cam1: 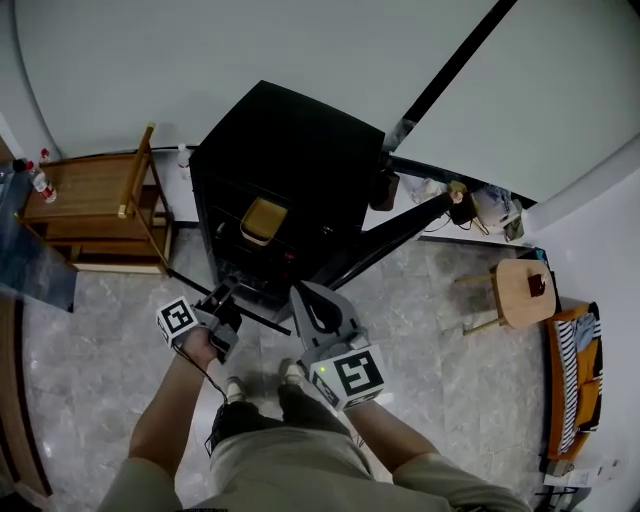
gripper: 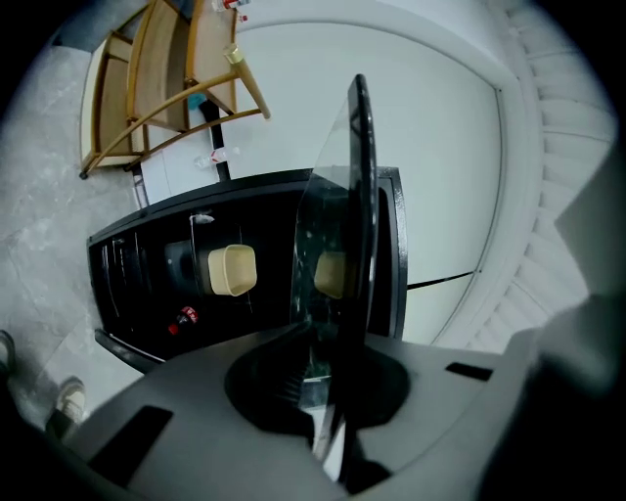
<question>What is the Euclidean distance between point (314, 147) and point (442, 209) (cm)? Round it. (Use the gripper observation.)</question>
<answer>95</answer>
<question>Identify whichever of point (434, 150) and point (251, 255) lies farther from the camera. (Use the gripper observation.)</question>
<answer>point (434, 150)</answer>
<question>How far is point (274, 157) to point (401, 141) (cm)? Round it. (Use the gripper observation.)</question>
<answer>70</answer>
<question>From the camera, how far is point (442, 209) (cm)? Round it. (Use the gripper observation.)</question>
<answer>82</answer>
